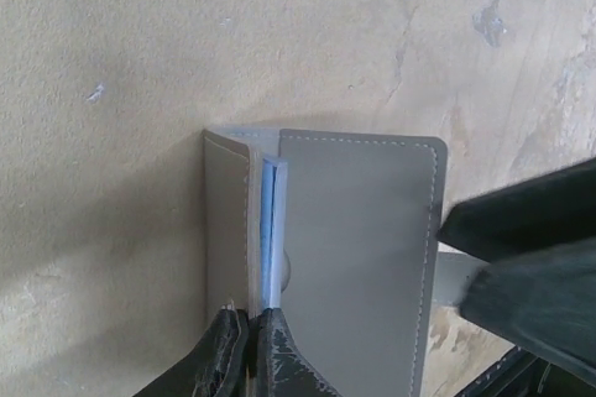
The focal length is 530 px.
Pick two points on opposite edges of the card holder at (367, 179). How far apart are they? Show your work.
Physical size: about 8.4 cm
Opposite edges: (207, 269), (434, 283)
Size in pixels = sqrt((434 - 207)^2 + (283 - 269)^2) = 227 px
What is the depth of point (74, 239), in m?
0.17
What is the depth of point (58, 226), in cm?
16.7
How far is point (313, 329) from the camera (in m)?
0.19
